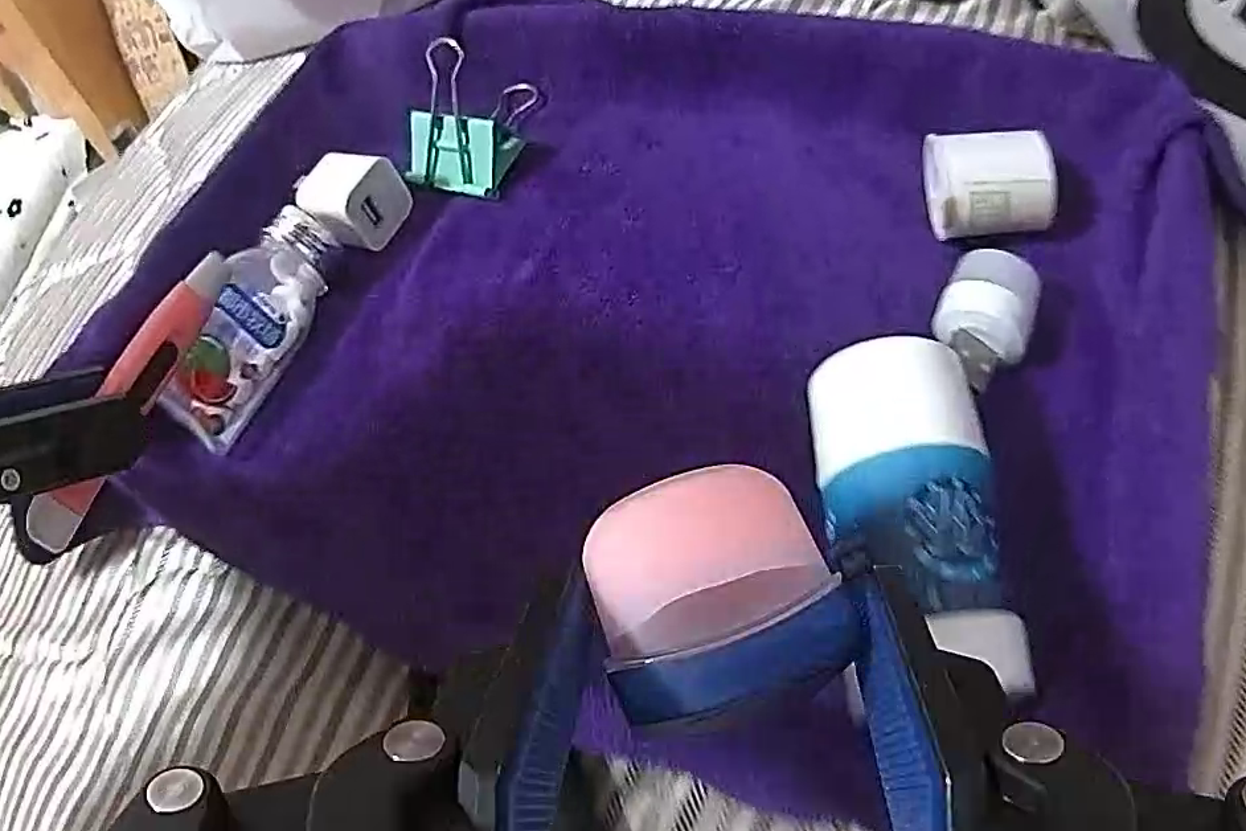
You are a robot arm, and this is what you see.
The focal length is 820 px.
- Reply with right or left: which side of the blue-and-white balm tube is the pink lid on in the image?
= left
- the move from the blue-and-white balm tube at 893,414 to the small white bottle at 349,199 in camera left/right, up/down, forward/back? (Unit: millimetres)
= left by 158 / up by 67 / forward by 87
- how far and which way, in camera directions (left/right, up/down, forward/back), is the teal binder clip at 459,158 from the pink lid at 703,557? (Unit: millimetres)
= left by 89 / up by 102 / forward by 153
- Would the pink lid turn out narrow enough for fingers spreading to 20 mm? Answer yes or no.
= no
